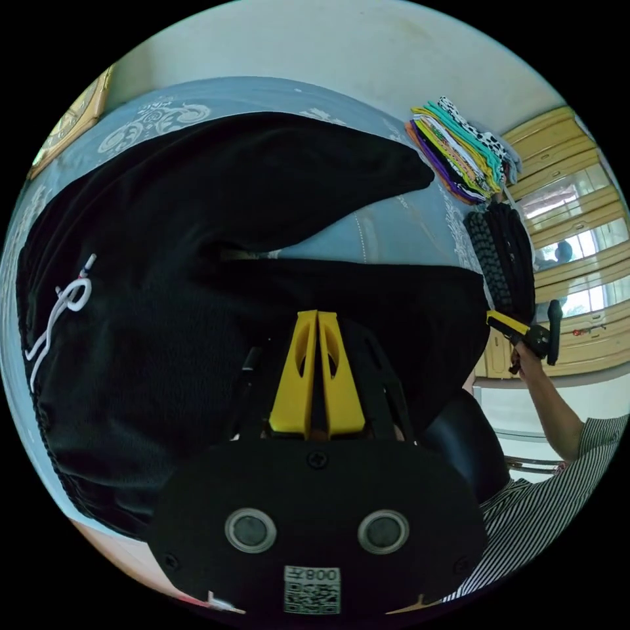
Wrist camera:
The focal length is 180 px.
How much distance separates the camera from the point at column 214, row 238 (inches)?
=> 5.3
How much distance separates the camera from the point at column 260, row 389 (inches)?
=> 2.9
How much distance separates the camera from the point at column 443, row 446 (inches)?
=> 9.4
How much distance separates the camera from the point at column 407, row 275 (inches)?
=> 9.1
